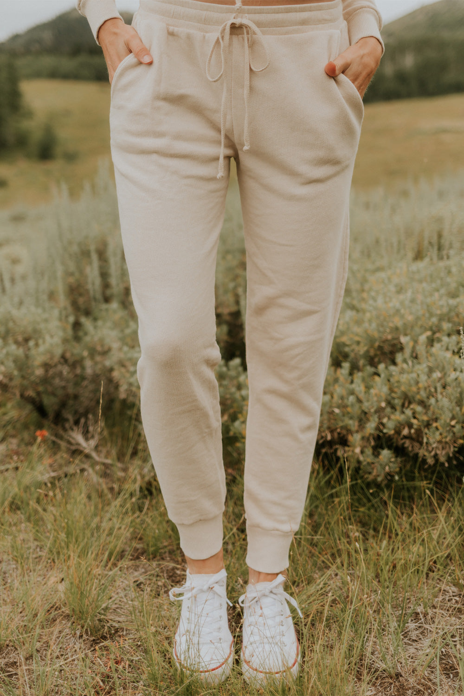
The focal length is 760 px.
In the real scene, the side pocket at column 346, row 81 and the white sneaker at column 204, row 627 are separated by 0.84 m, point to point.
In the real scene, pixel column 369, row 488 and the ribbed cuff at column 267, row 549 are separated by 0.41 m, point to point.
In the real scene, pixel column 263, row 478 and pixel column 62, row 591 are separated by 0.40 m, point to point.
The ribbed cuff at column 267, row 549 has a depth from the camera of 1.22 m.
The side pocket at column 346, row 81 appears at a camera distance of 1.10 m.
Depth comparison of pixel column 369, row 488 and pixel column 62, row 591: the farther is pixel column 369, row 488.
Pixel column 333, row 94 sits 1.09 m from the camera.
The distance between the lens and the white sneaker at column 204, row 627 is 1.17 m.
